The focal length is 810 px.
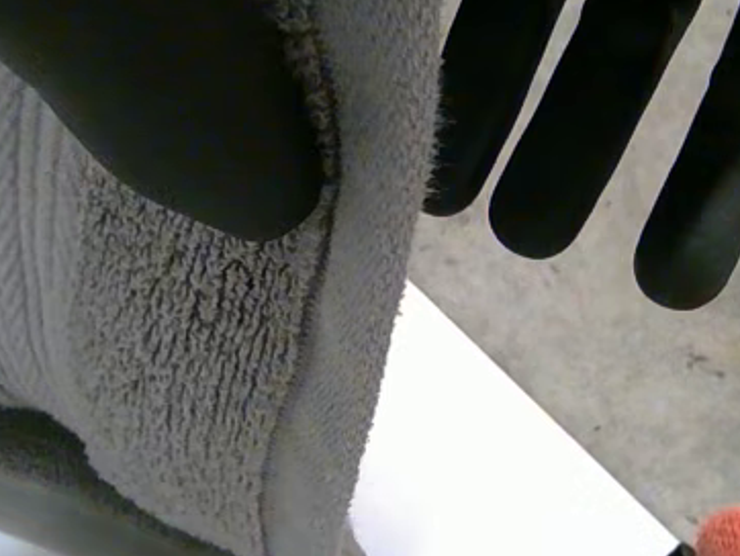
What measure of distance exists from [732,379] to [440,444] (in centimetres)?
24.0

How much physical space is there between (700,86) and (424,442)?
1.011ft

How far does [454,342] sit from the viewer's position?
0.59 m

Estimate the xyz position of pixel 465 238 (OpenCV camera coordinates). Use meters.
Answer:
(0.073, -0.030, 0.612)

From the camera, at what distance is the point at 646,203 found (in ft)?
1.83

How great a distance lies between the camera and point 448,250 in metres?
0.62

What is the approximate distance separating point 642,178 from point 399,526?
320 millimetres

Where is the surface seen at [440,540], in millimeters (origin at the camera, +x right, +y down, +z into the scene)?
(33, 123, 374)

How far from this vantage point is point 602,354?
58.5 cm

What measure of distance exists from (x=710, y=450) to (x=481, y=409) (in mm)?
181

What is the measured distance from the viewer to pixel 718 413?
1.836ft

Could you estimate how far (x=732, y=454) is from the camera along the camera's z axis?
0.56 m

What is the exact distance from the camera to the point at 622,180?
1.843 ft

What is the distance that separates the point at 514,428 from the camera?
21.27 inches

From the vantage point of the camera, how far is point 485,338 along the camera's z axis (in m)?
0.62

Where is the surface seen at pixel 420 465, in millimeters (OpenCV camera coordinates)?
(27, 98, 421)

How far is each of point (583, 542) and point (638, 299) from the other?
0.618 ft

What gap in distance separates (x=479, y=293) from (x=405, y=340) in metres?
0.10
